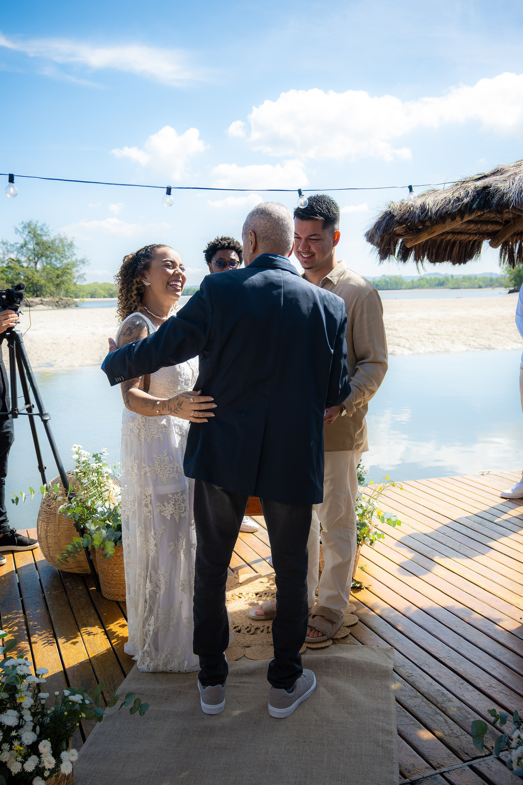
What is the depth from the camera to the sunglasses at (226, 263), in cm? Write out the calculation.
Opposite edges: (211, 262), (240, 264)
True size across the line of sight ≈ 16.4 cm
Size in the image = √((240 - 211)² + (264 - 262)²) = 29 px
Focal length ≈ 700 px
Depth = focal length · true size / size in the image = 700 · 16.4 / 29 = 395.9 cm
